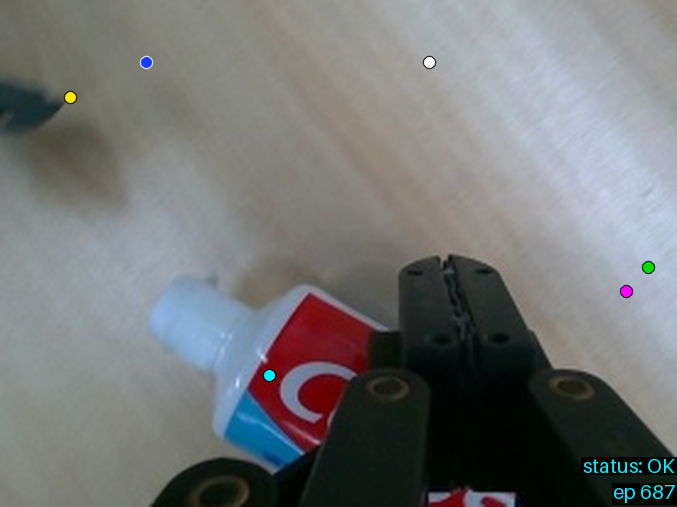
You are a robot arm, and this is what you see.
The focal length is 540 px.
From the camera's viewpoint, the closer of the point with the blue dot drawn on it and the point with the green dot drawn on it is the point with the green dot drawn on it.
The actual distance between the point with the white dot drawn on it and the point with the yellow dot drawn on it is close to 9 cm.
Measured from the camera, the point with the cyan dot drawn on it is 9 cm away.
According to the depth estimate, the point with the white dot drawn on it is 13 cm from the camera.
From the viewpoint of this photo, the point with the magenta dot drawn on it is 12 cm away.
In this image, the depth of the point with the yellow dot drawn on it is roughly 15 cm.
